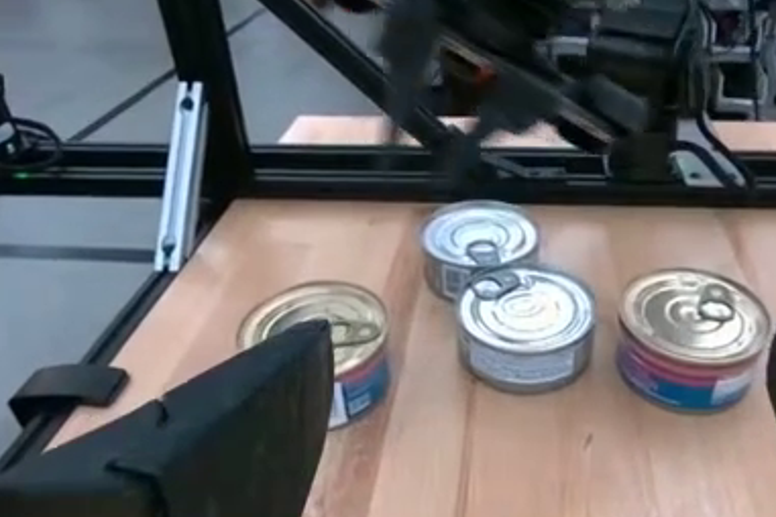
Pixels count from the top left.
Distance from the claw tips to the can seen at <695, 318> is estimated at twenty-nine centimetres.
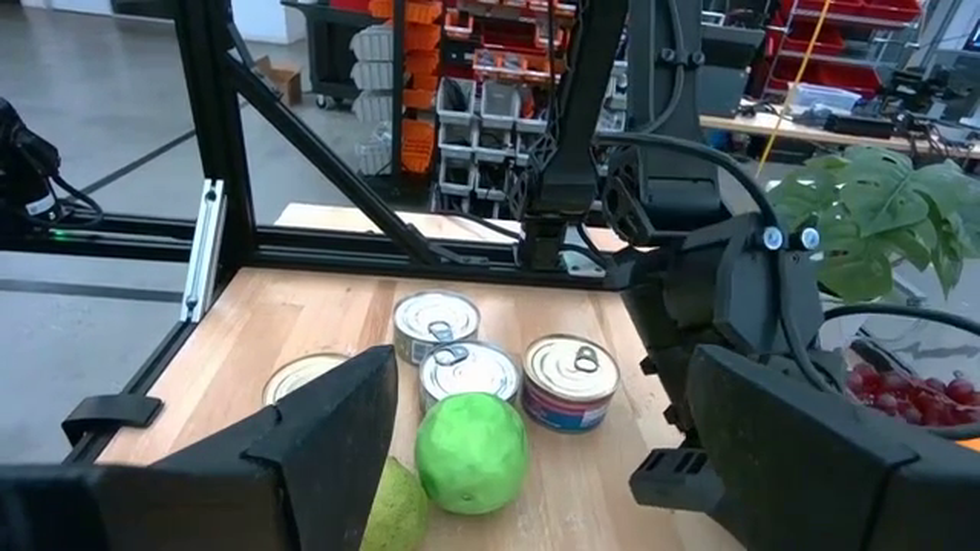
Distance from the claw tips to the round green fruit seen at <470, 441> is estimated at twenty-two centimetres.
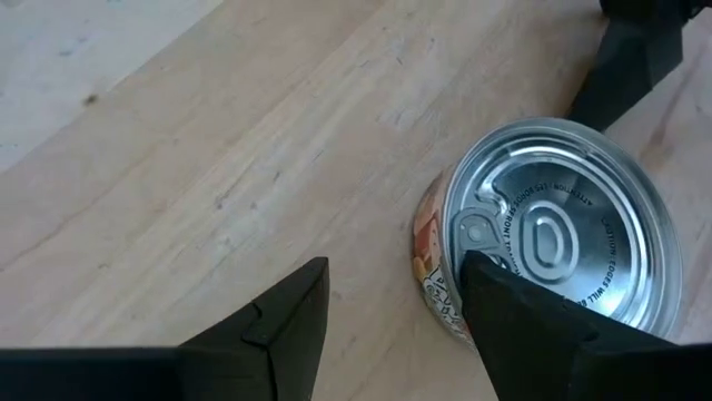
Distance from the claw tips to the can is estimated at seven centimetres.
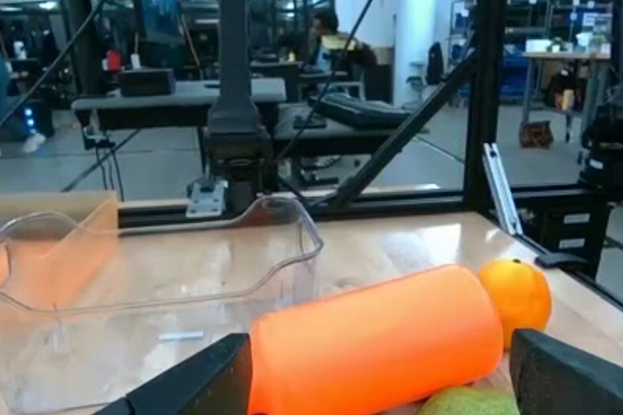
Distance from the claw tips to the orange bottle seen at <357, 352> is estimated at seventeen centimetres.
